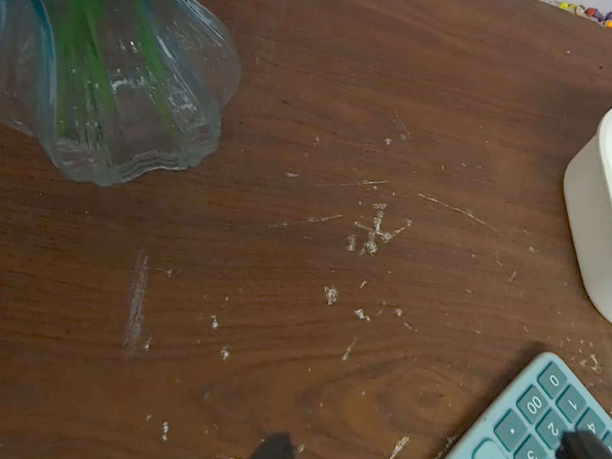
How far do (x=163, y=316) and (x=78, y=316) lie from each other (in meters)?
0.039

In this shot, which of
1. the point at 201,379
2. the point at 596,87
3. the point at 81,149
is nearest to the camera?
the point at 81,149

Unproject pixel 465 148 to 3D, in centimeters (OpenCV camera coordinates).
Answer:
(12.6, -6.0, 33.0)

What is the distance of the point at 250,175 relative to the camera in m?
0.305

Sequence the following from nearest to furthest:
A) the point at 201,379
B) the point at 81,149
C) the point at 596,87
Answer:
the point at 81,149 → the point at 201,379 → the point at 596,87

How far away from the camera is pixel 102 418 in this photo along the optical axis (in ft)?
0.836

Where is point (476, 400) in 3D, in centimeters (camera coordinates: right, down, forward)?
(10.7, 10.1, 26.7)

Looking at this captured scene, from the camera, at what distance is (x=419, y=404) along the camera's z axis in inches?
10.43

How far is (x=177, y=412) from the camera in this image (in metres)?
0.257

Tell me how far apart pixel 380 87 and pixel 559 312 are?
0.210m

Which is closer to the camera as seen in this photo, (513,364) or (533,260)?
(513,364)

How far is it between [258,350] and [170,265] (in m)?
0.068

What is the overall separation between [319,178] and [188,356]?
0.126 metres

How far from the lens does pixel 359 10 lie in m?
0.365

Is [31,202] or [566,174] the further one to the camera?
[566,174]

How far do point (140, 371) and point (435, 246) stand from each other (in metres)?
0.184

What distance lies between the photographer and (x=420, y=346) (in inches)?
10.88

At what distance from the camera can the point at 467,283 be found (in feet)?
0.960

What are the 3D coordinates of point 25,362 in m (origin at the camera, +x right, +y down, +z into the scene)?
(-0.129, 0.059, 0.261)

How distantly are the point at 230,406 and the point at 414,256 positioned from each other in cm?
13.7

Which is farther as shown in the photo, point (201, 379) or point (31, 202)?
point (31, 202)

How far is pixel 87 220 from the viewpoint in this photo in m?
0.287

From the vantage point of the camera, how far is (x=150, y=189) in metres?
0.296
